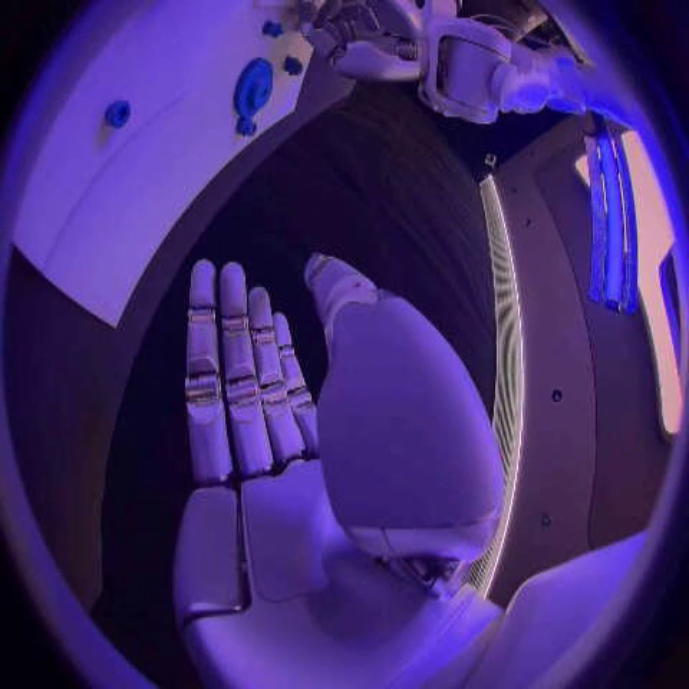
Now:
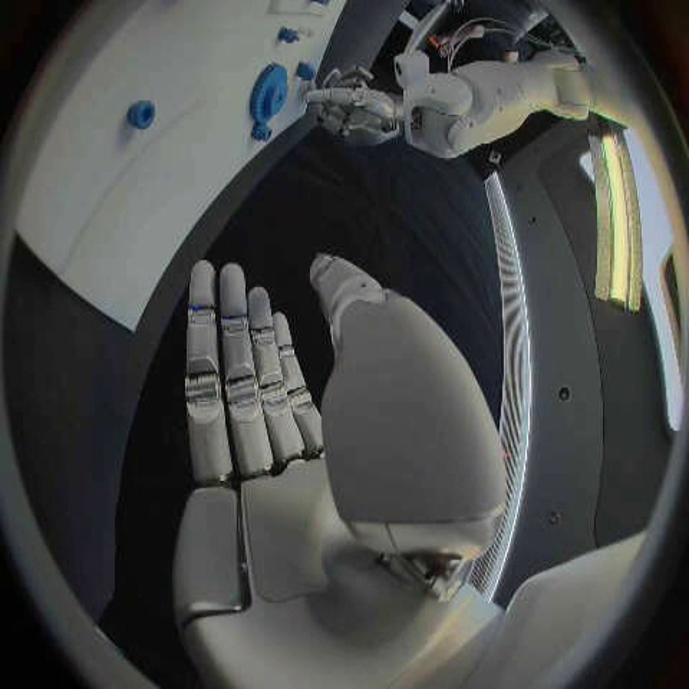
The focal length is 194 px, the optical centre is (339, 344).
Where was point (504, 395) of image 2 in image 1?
[497, 394]
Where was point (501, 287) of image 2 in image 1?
[494, 287]
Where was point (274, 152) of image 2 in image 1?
[261, 149]
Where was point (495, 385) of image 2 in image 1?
[489, 384]
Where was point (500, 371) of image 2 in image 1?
[493, 370]
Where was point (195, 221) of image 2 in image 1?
[178, 218]
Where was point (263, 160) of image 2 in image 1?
[249, 156]
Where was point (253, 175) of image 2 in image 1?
[239, 172]
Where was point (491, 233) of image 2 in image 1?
[485, 234]
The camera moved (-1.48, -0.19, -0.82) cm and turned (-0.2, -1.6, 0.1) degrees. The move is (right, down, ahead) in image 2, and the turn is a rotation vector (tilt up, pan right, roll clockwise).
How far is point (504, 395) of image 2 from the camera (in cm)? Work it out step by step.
Match in image 1: (497, 394)
Lens distortion: too large to triangulate
Depth by eye ≈ 101.1 cm
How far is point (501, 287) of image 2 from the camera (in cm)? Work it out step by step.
Match in image 1: (494, 287)
Lens distortion: too large to triangulate
Depth by eye ≈ 127.9 cm
